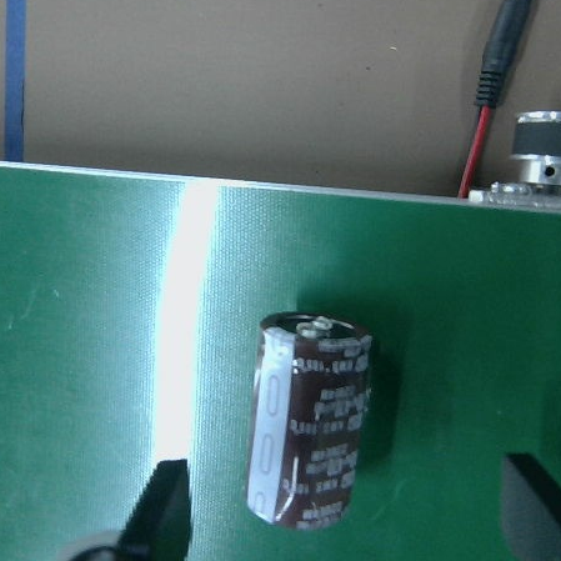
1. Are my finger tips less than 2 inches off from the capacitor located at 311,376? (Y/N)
Y
